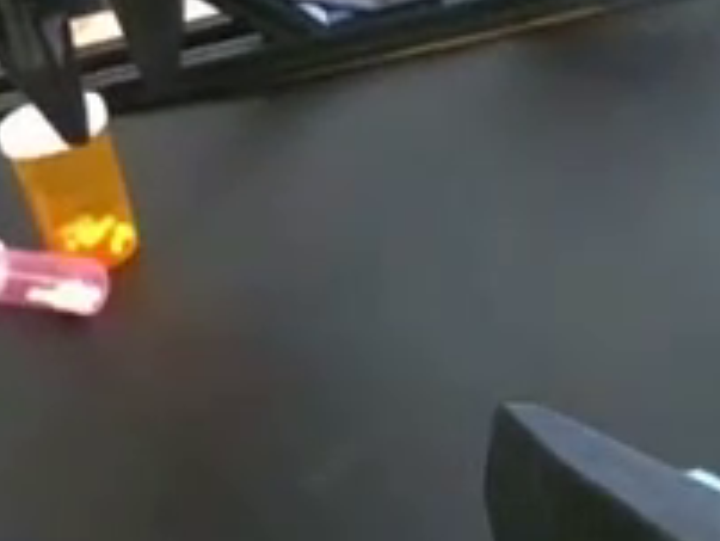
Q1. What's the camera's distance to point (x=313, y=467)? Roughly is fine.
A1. 14 in.

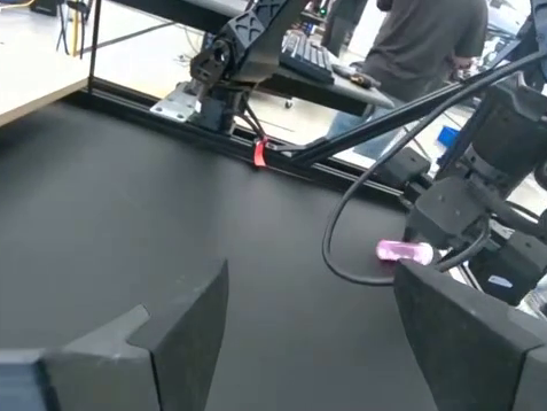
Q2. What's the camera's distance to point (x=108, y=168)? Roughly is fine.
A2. 16 in.

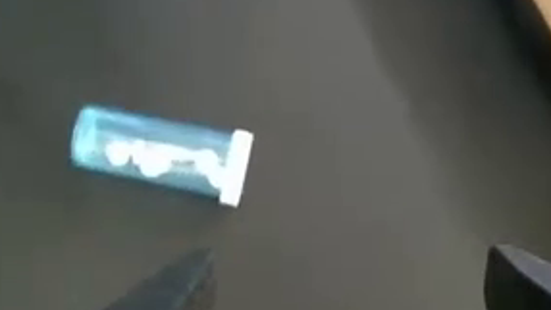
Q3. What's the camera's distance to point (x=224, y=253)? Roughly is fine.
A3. 9 in.

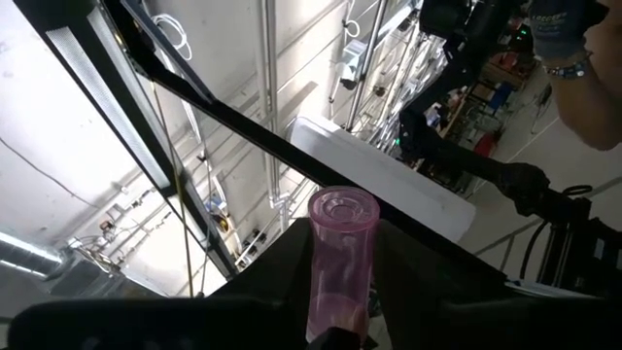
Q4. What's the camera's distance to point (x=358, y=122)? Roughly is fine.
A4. 209 in.

